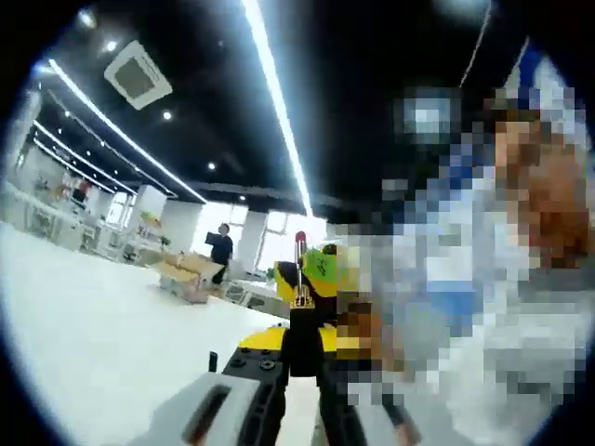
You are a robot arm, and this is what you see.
**Could you estimate how far pixel (185, 276) is from the camera?**
26.5 inches

**Need depth of pixel (169, 354) from the camera.**
10.1 inches

**What is the depth value of pixel (198, 317)?**
21.3 inches

**In this image, which is closer: pixel (197, 331) or pixel (295, 226)?**
Pixel (197, 331)

**how far away is pixel (180, 295) from the camera in this shot**
27.2 inches

